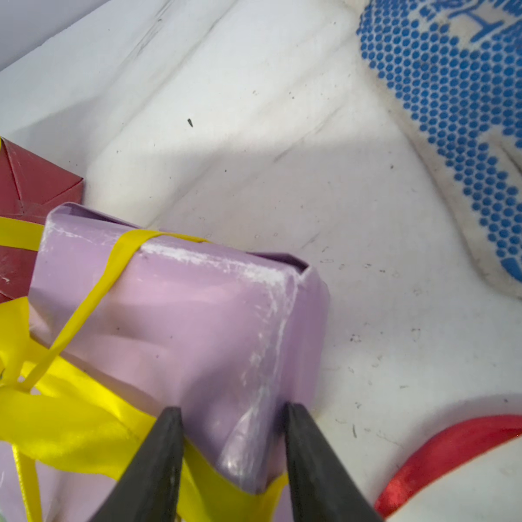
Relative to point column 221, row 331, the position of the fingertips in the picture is lower.
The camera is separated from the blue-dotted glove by 0.123 metres.
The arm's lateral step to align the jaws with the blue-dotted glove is 0.119 metres to the right.
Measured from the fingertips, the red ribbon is 0.097 metres away.
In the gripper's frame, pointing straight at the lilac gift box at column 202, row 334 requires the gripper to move up.
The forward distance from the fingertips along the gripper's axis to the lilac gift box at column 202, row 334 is 0.011 metres.
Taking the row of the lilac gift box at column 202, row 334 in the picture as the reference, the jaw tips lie below it.
